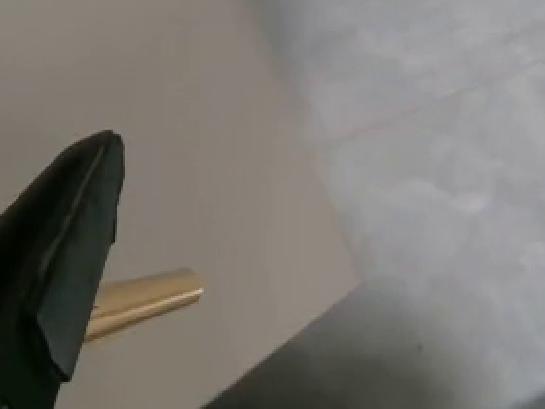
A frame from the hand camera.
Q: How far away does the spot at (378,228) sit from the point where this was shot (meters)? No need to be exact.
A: 0.75 meters.
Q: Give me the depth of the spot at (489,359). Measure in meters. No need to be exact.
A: 0.72 meters.
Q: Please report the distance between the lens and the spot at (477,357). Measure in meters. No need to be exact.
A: 0.72 meters.
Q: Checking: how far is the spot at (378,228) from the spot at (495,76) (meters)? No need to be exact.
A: 0.22 meters.
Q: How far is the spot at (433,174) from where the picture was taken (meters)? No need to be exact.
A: 0.74 meters.
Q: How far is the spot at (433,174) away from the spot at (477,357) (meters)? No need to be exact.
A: 0.21 meters.
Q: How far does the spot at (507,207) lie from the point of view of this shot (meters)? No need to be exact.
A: 0.71 meters.
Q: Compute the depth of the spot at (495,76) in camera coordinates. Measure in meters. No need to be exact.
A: 0.72 meters.
